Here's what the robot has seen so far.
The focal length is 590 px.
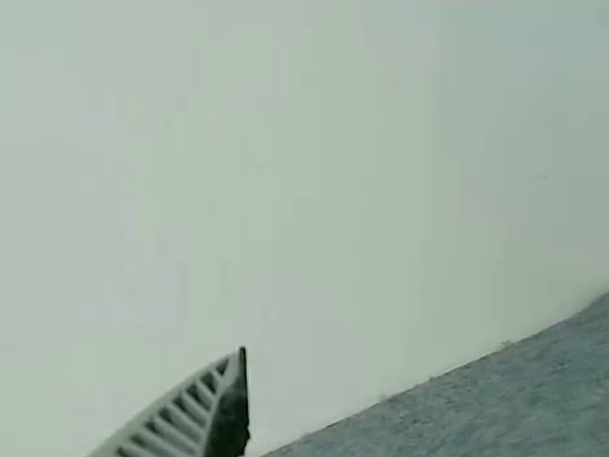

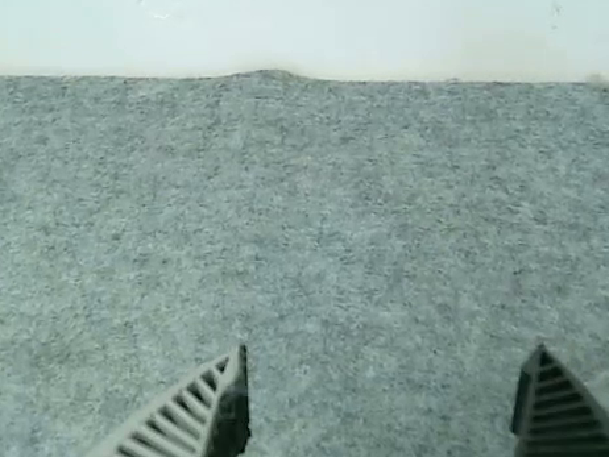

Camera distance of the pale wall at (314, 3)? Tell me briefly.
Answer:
The depth is 13.0 inches.
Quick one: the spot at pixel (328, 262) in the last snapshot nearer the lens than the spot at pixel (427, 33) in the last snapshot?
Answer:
yes
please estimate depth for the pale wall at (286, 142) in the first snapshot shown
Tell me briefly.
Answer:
Maybe 18.7 inches.
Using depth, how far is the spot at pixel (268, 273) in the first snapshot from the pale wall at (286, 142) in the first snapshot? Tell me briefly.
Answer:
It's about 4.2 inches.
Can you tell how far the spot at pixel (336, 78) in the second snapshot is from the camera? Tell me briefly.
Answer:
Roughly 14.0 inches.
